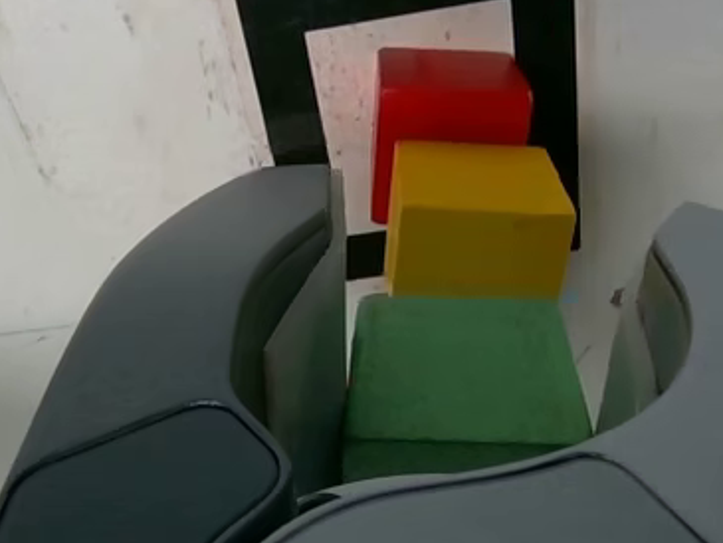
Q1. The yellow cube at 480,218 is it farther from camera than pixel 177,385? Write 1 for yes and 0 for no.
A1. 1

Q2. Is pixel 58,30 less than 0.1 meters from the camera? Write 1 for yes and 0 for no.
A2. 0

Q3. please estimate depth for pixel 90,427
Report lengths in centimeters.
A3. 7.4 centimeters from the camera.

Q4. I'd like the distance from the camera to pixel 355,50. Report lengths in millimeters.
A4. The depth is 231 millimeters.

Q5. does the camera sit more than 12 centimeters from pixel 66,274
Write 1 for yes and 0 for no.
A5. 1

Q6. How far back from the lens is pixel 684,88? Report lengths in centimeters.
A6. Roughly 23.7 centimeters from the viewpoint.

